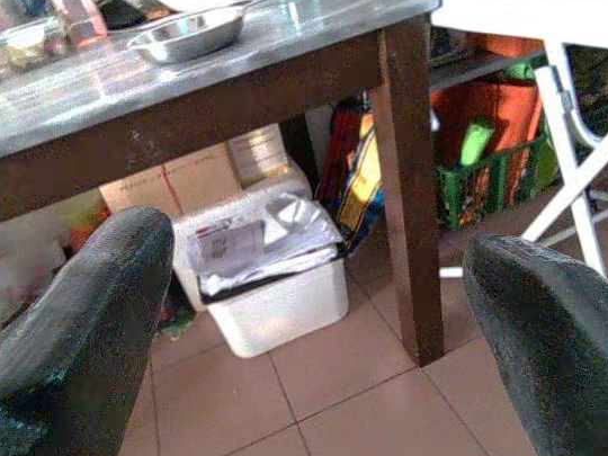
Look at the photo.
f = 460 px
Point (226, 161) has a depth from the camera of 1073 millimeters.
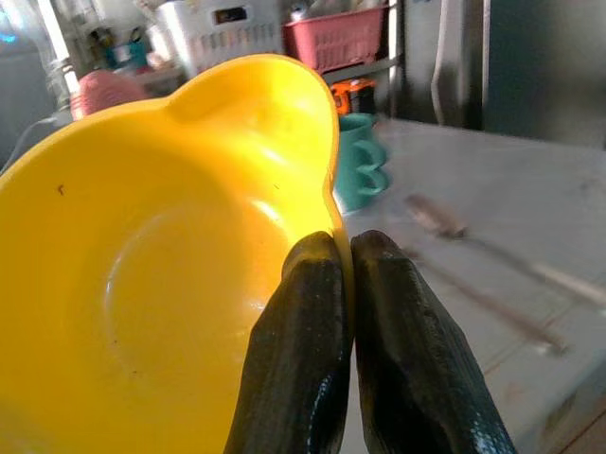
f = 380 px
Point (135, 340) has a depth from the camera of 130 millimeters.
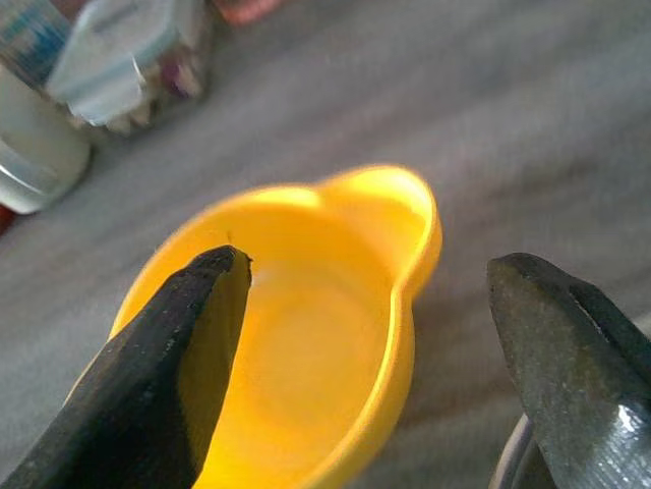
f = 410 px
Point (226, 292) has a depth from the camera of 82 millimeters.
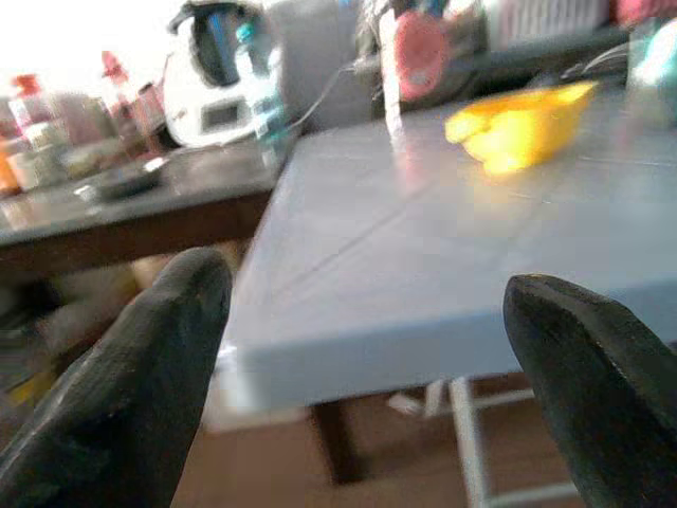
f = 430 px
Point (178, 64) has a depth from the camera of 1076 millimeters.
